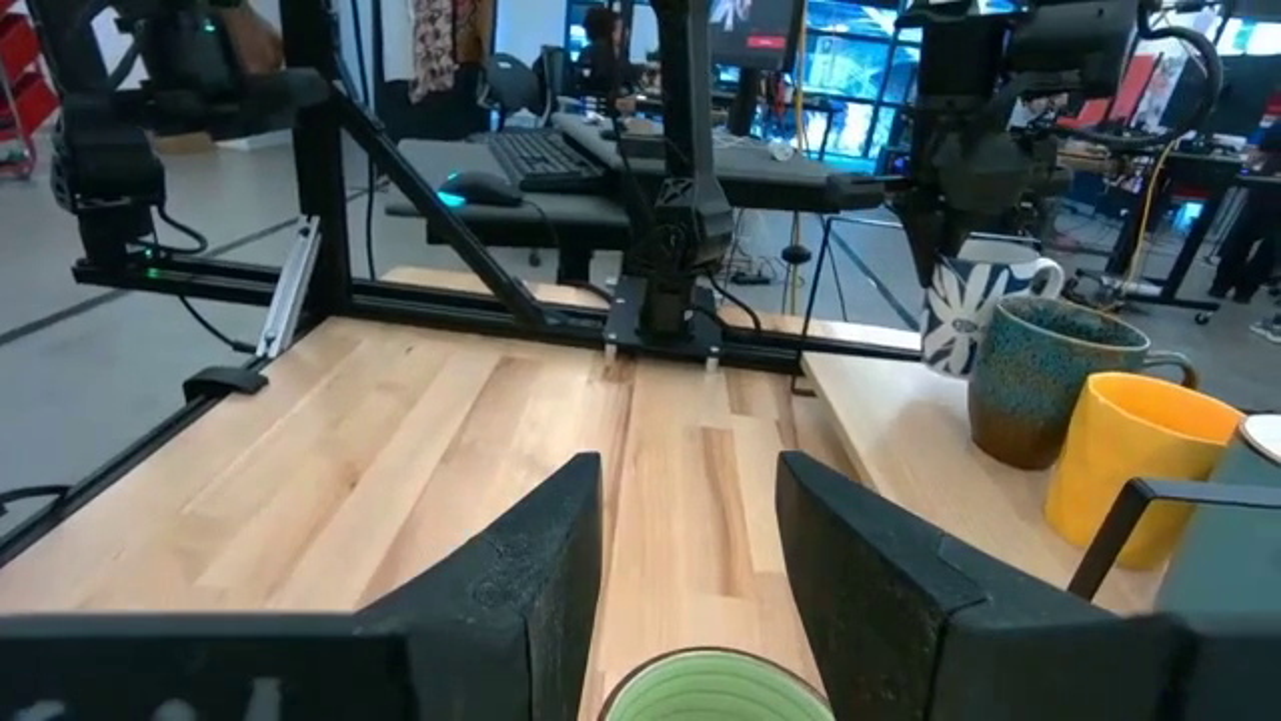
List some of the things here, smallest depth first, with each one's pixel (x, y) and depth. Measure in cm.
gray green mug: [1227, 559]; 31.8 cm
yellow mug: [1123, 427]; 37.5 cm
gray green mug: [1035, 359]; 45.6 cm
black computer mouse: [477, 187]; 96.4 cm
black keyboard: [539, 159]; 114.0 cm
computer monitor: [1249, 83]; 324.3 cm
black office chair: [507, 87]; 339.0 cm

